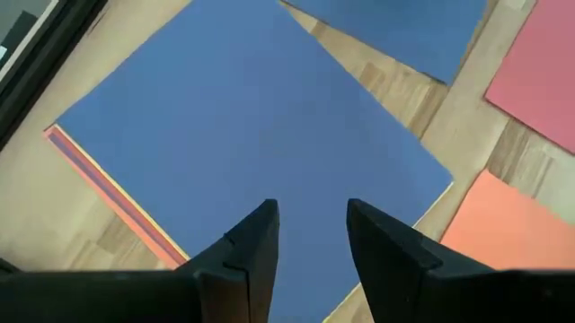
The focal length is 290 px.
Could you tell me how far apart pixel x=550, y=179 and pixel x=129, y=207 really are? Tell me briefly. Approximately 42.1 centimeters.
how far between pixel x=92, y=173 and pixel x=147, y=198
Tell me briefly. ~5.8 centimeters
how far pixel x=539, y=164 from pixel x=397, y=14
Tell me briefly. Roughly 21.4 centimeters.
